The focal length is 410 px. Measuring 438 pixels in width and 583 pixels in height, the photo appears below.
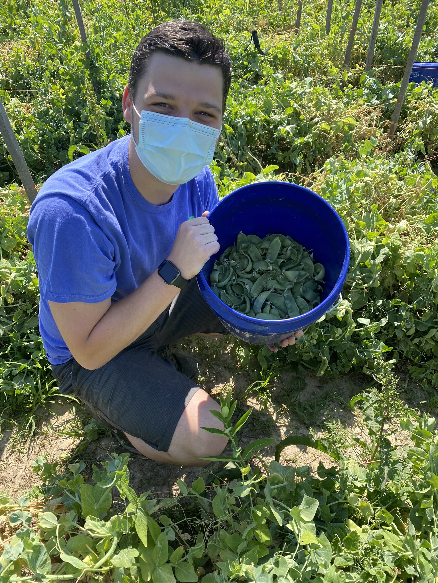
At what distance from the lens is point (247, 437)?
2.21 m

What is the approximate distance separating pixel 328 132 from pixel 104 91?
2.04 m

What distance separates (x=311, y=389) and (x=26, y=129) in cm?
300

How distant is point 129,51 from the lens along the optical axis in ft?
14.1

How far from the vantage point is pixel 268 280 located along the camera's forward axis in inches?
80.2

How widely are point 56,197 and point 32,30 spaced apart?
4482 mm

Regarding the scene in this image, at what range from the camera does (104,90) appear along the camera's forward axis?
12.3 feet

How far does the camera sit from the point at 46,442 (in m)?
2.17

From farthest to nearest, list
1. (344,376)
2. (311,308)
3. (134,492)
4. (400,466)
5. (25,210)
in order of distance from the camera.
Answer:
(25,210) → (344,376) → (311,308) → (400,466) → (134,492)

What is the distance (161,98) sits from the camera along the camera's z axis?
60.5 inches

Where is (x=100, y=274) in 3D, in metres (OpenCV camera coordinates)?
(-0.44, -0.06, 1.54)

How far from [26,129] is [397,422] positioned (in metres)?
3.47

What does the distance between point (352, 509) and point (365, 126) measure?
278 cm

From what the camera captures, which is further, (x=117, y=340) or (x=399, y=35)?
(x=399, y=35)

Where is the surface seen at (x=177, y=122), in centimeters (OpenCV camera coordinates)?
(-16, -64, 156)

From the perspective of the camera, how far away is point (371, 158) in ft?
9.48

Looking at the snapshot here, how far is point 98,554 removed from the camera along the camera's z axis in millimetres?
1418

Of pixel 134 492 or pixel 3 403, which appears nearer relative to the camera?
pixel 134 492

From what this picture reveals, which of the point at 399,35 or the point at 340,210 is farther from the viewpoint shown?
the point at 399,35

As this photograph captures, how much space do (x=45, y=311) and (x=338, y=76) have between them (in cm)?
389

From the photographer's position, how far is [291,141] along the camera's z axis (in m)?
3.36

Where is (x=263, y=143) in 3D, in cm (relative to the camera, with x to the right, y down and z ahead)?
(38, -125, 348)

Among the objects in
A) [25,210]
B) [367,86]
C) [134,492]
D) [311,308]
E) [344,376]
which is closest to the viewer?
[134,492]
